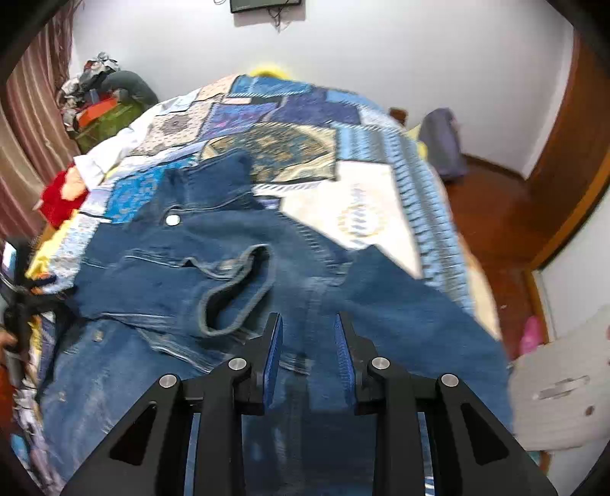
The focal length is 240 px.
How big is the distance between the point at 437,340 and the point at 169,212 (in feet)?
1.26

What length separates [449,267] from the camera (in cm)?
23.5

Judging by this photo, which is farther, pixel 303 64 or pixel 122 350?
pixel 303 64

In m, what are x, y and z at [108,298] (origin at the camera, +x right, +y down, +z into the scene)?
(-0.268, 0.055, 0.225)

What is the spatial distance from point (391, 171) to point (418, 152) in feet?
0.39

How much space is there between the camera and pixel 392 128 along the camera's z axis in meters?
0.43

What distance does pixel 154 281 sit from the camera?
24.2 cm

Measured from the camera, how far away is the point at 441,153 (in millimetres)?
1151

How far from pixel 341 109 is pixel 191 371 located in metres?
0.58

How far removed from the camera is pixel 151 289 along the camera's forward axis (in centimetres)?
23.5

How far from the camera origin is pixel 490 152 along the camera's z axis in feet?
4.17

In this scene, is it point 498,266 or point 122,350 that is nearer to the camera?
point 122,350

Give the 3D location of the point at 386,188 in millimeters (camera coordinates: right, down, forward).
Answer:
(118, -104, 329)

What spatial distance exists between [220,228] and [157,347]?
159 mm

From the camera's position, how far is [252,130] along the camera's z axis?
388 millimetres

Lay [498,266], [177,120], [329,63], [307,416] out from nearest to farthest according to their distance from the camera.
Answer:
[307,416] → [177,120] → [498,266] → [329,63]

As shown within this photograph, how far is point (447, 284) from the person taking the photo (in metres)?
0.22
